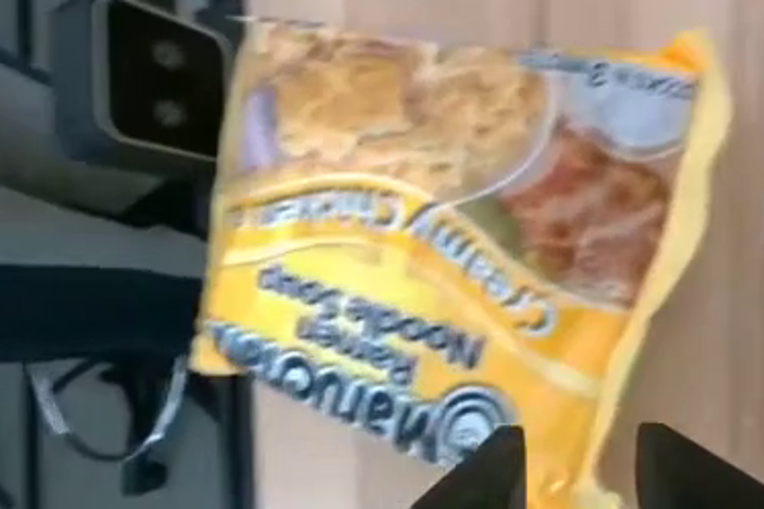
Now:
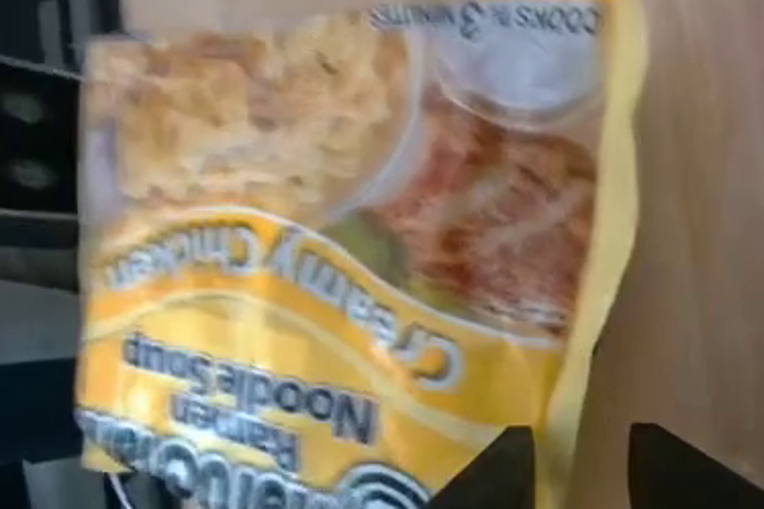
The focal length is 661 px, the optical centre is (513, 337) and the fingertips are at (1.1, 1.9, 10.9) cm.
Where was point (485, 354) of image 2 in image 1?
[573, 315]
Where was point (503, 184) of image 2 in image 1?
[605, 196]
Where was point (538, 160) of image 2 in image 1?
[632, 182]
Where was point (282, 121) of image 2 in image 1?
[434, 119]
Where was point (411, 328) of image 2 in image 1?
[521, 289]
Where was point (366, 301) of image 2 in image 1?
[487, 265]
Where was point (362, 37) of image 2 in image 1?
[511, 70]
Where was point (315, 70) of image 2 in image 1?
[469, 86]
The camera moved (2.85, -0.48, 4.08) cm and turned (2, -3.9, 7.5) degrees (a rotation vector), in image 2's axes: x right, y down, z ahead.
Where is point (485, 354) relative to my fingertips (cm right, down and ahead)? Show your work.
Same point in image 1: (573, 315)
Lens distortion: small
With the camera's turn undone = (573, 315) rotated by (-2, 3.9, -7.5) degrees = (617, 327)
Shift in x = 617 - 485 = 132 px
Pixels from centre = 617 - 513 = 104 px
Depth = (focal length * move right - pixels from centre * move ahead) / shift = (661 * 2.85 - 104 * 4.08) / 132 = (1883.85 - 424.32) / 132 = 1459.53 / 132 = 11.1 cm
Right of the camera = (x - centre x) * depth / focal length = (485 - 513) * 11.1 / 661 = -0.5 cm
Down from the camera = (y - centre y) * depth / focal length = (354 - 337) * 11.1 / 661 = 0.3 cm
Offset = (right, down, depth) - fingertips = (-0.5, 0.3, 11.1) - (1.1, 1.9, 10.9) = (-1.6, -1.6, 0.2) cm
Between the fingers? maybe
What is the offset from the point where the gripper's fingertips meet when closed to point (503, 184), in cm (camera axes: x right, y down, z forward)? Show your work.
Same point in image 1: (605, 196)
Lens distortion: small
With the camera's turn undone = (605, 196) rotated by (-2, 3.9, -7.5) degrees = (633, 205)
Shift in x = 633 - 503 = 130 px
Pixels from centre = 633 - 513 = 120 px
Depth = (focal length * move right - pixels from centre * move ahead) / shift = (661 * 2.85 - 120 * 4.08) / 130 = (1883.85 - 489.6) / 130 = 1394.25 / 130 = 10.7 cm
Right of the camera = (x - centre x) * depth / focal length = (503 - 513) * 10.7 / 661 = -0.2 cm
Down from the camera = (y - centre y) * depth / focal length = (184 - 337) * 10.7 / 661 = -2.5 cm
Offset = (right, down, depth) - fingertips = (-0.2, -2.5, 10.7) - (1.1, 1.9, 10.9) = (-1.3, -4.4, -0.2) cm
Between the fingers? no
